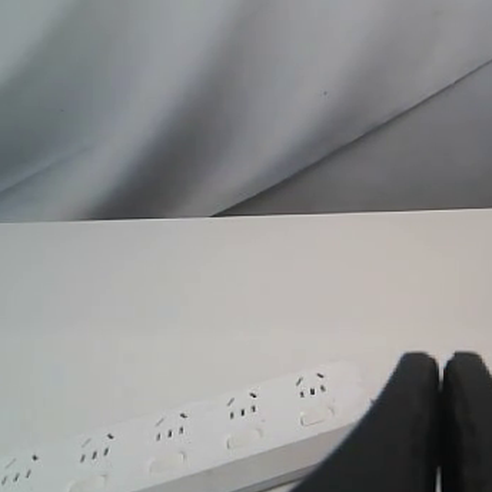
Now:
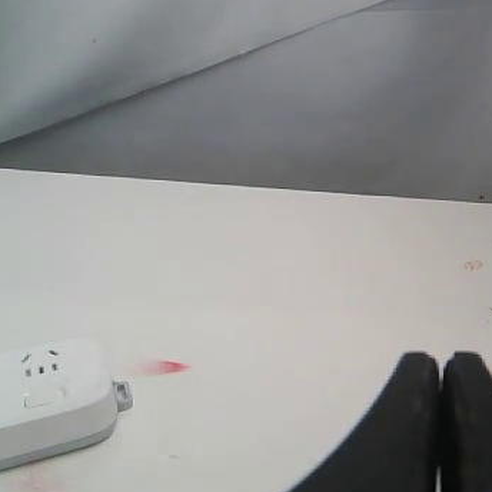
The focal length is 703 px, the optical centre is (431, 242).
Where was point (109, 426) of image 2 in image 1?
hidden
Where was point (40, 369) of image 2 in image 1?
[311, 391]
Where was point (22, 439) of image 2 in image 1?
[302, 454]
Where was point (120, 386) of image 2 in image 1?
hidden
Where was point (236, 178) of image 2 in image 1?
[455, 201]
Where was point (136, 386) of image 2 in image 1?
hidden
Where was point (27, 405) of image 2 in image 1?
[304, 423]
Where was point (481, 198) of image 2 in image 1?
out of view
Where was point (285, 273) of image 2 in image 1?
out of view
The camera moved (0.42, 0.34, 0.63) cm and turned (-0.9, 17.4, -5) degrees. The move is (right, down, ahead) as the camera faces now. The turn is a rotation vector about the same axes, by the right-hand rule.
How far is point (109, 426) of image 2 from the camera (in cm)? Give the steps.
In image 1: hidden, so can't triangulate
Estimated depth ≈ 37.7 cm
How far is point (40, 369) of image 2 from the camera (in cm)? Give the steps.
In image 1: (311, 391)
Lens distortion: too large to triangulate
Estimated depth ≈ 38.0 cm
